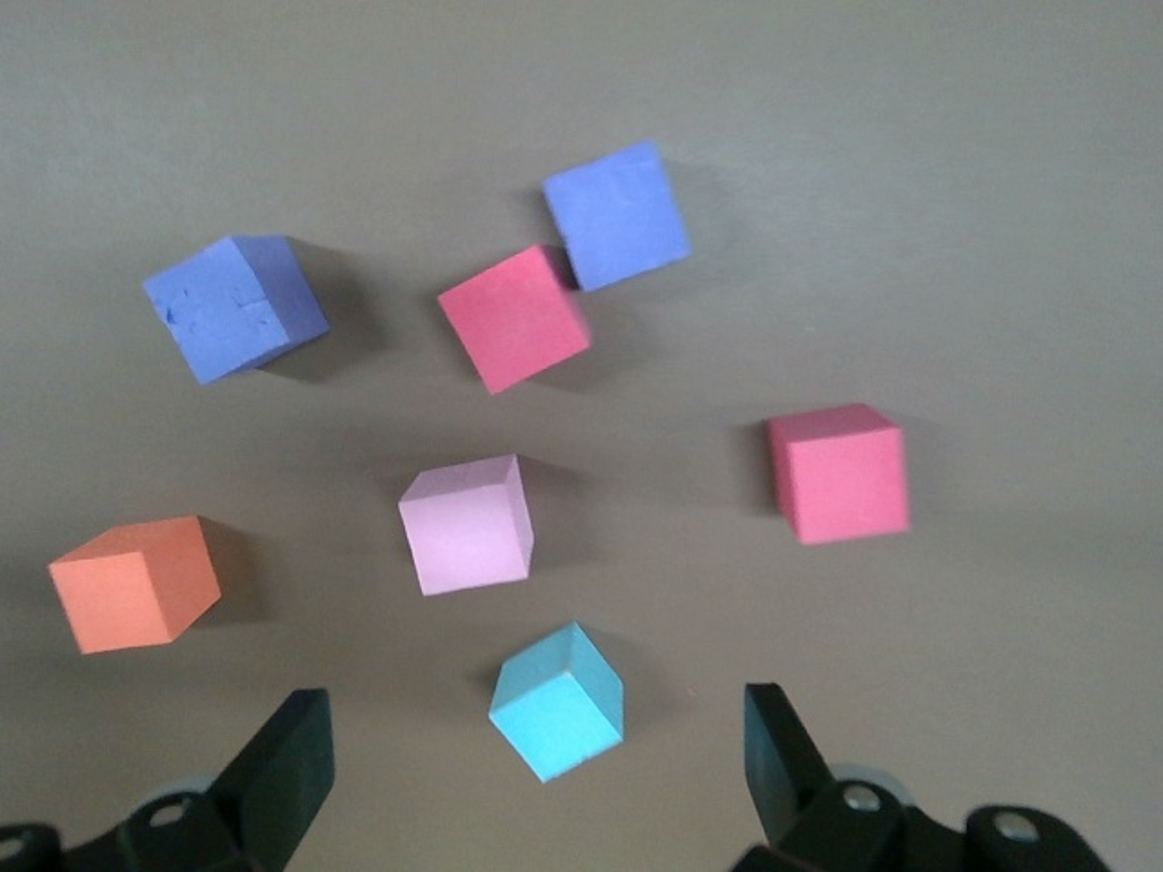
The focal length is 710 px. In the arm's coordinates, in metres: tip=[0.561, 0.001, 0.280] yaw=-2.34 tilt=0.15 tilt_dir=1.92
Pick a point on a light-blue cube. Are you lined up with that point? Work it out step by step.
Light-blue cube: pixel (556, 700)
Where the gripper would land: (594, 420)
Gap right in the image ≈ -0.022 m
Gap up in the image ≈ -0.163 m
Image right, in the arm's axes = (cos(yaw), sin(yaw)) = (cos(-2.34), sin(-2.34)) = (-0.696, -0.718)
Image up, in the arm's axes = (-sin(yaw), cos(yaw)) = (0.718, -0.696)
Move = gap right · image right + gap up · image up = -0.022 · (-0.696, -0.718) + (-0.163) · (0.718, -0.696) = (-0.102, 0.129) m
New position = tip + move = (0.561, 0.001) + (-0.102, 0.129) = (0.459, 0.130) m
Distance to move = √((-0.102)² + 0.129²) = 0.164 m
Lined up (within 0.02 m)? 0.164 ≥ 0.02, so no
